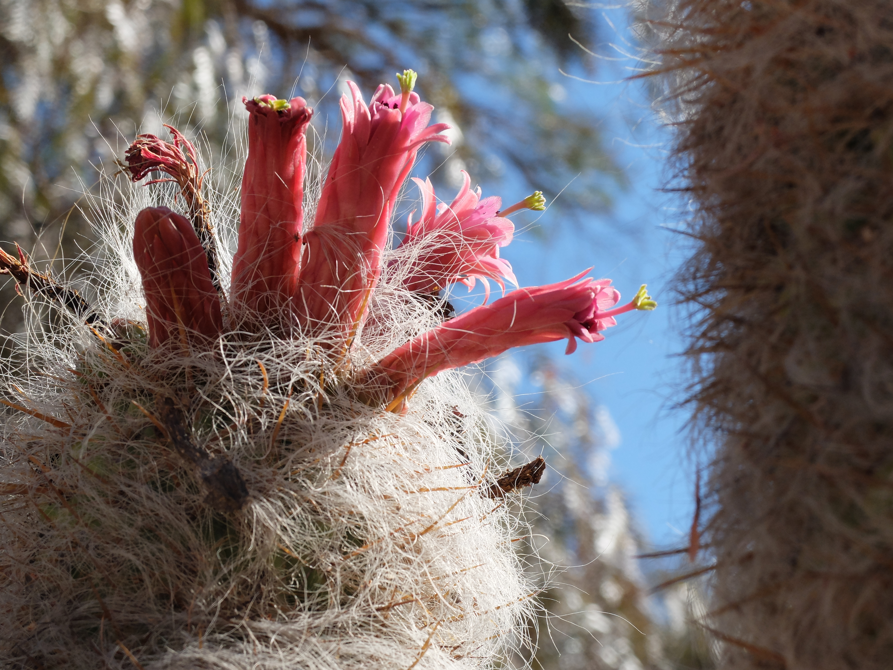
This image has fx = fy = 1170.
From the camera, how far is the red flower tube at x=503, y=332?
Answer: Approximately 20.9 cm.
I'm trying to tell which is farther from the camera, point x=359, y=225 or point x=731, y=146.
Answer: Point x=359, y=225 is farther.
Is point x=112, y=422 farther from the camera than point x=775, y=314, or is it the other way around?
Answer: Point x=112, y=422 is the farther one.
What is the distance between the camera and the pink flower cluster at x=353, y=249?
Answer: It's about 20.7 cm away.
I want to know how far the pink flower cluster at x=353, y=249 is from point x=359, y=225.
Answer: 0.5 cm
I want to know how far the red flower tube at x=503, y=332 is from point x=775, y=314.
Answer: 5.5 cm
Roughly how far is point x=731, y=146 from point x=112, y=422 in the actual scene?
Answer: I'd say 11.3 cm.
